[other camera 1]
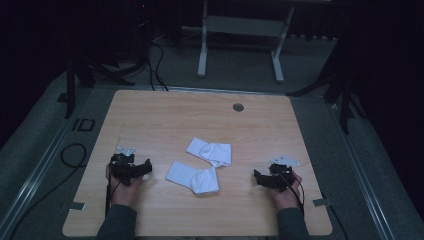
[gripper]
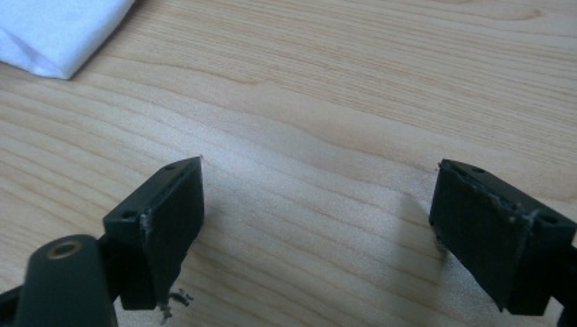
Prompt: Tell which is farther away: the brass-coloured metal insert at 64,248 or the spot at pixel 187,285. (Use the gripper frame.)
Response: The spot at pixel 187,285

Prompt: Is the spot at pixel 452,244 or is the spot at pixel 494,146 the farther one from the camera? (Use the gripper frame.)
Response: The spot at pixel 494,146

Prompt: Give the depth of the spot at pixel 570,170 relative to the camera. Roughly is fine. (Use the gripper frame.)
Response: ~11 centimeters

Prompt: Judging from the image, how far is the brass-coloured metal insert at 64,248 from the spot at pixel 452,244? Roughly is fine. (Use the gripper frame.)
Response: ~9 centimeters

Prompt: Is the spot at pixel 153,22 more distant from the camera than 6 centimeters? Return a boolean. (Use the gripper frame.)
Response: True

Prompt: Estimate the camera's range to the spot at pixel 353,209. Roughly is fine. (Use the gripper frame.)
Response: ~11 centimeters

